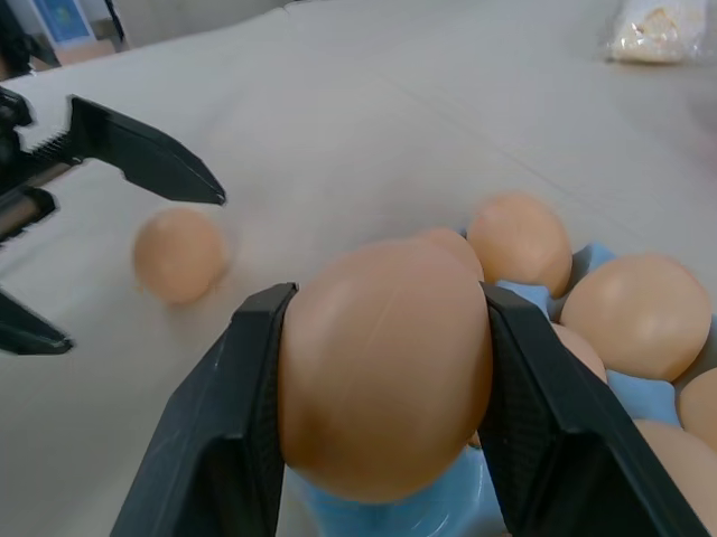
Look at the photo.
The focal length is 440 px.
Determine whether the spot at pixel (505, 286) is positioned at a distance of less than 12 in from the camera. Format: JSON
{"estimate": true}
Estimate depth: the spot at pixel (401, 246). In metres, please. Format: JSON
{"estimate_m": 0.084}
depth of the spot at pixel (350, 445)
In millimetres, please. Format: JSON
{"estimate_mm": 68}
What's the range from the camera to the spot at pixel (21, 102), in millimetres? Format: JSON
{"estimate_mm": 169}
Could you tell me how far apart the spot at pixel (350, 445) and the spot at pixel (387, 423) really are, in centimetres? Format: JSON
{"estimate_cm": 0.7}
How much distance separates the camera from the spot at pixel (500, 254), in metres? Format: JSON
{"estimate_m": 0.178}
